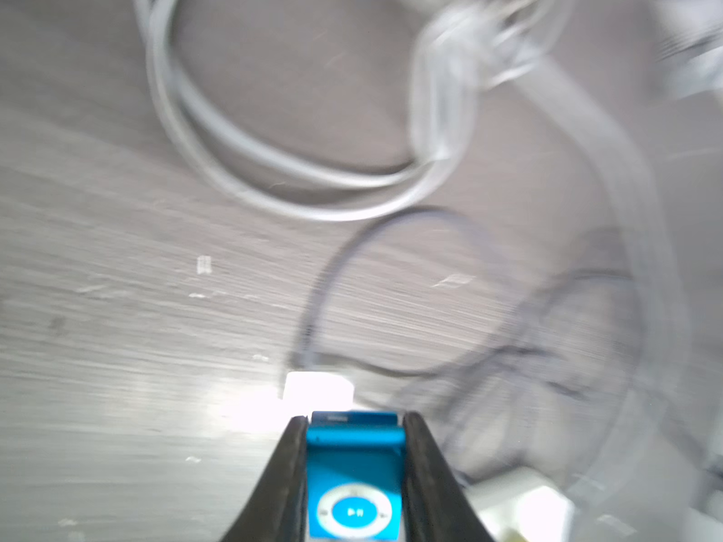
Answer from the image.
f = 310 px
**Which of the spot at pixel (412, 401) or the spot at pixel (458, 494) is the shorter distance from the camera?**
The closer one is the spot at pixel (458, 494).

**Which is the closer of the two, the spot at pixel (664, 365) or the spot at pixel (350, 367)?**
The spot at pixel (350, 367) is in front.

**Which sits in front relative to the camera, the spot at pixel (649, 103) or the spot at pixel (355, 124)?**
The spot at pixel (355, 124).

